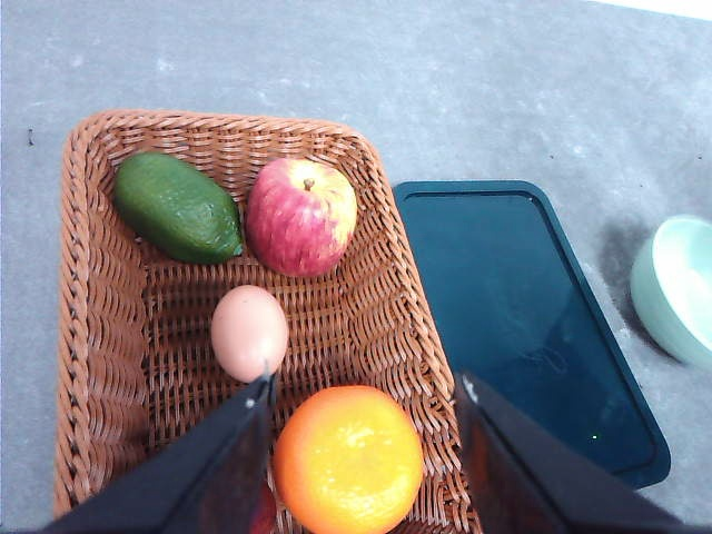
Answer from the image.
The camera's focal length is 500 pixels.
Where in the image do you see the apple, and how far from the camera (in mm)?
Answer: column 300, row 215, 299 millimetres
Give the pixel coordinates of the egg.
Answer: column 248, row 332
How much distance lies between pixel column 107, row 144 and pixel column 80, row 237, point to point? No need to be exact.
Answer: around 77 millimetres
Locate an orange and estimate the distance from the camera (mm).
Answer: column 348, row 458, 246 millimetres
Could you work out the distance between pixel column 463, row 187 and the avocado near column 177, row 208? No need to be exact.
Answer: around 257 millimetres
